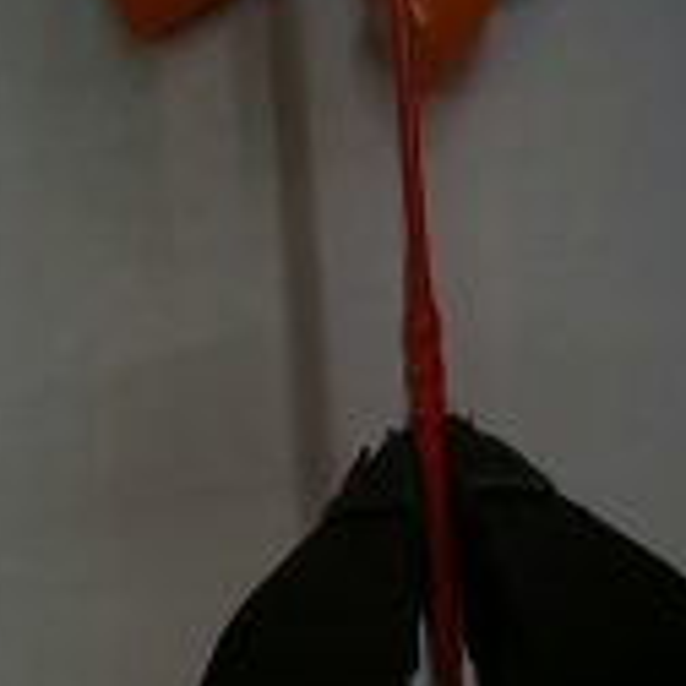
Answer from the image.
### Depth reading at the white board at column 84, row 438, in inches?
11.7 inches

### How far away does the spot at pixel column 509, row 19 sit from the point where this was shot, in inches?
11.5 inches

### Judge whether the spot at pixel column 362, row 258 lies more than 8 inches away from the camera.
yes

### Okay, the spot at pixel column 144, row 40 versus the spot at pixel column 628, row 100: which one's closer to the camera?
the spot at pixel column 628, row 100

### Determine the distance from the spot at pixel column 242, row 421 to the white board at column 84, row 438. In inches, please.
2.2 inches

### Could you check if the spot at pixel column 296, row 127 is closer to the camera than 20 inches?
yes

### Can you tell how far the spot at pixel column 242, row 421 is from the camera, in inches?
11.3 inches

